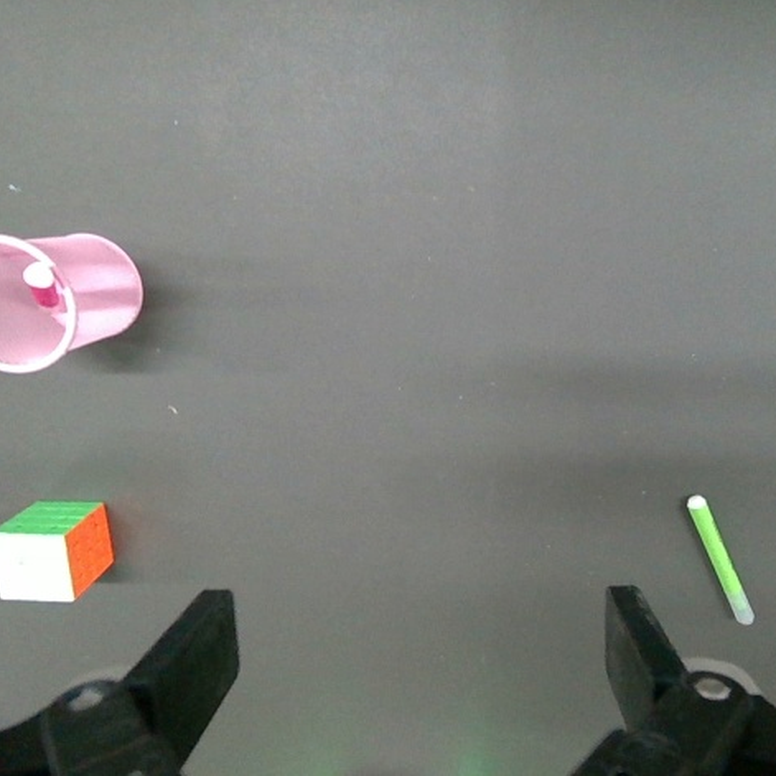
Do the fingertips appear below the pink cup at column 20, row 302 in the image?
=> yes
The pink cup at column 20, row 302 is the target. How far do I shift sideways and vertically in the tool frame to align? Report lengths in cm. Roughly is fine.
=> left: 31 centimeters, up: 10 centimeters
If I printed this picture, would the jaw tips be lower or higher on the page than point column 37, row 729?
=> higher
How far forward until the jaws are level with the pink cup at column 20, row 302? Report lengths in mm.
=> approx. 301 millimeters
